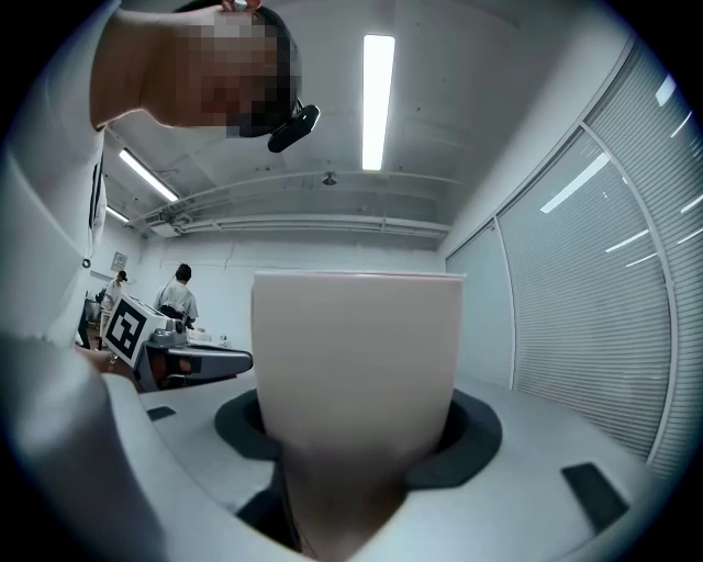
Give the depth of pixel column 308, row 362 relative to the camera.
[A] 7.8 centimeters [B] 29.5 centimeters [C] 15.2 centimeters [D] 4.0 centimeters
[A] 7.8 centimeters
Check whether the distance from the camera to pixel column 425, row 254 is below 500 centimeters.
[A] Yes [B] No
[A] Yes
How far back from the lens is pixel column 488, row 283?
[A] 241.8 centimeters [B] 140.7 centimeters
[B] 140.7 centimeters
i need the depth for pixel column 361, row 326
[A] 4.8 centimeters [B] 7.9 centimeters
[B] 7.9 centimeters
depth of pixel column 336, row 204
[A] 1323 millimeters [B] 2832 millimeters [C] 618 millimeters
[B] 2832 millimeters
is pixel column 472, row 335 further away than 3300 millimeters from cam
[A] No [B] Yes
[A] No
